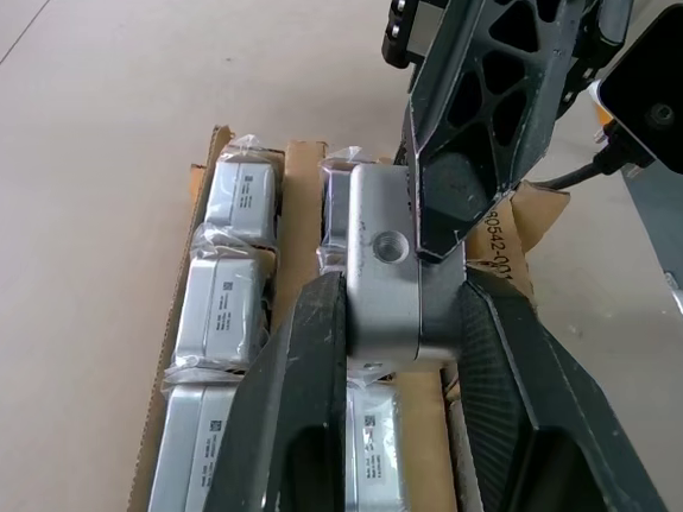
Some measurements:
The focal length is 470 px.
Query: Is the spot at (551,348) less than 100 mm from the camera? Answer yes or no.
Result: yes
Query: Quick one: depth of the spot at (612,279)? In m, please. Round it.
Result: 0.24 m or so.
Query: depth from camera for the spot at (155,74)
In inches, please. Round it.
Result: Somewhere near 11 in.
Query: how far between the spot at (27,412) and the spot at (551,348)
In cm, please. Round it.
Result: Around 20 cm.
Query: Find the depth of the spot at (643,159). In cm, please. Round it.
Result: That's 15 cm.
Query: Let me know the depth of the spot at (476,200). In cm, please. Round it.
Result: 9 cm from the camera.
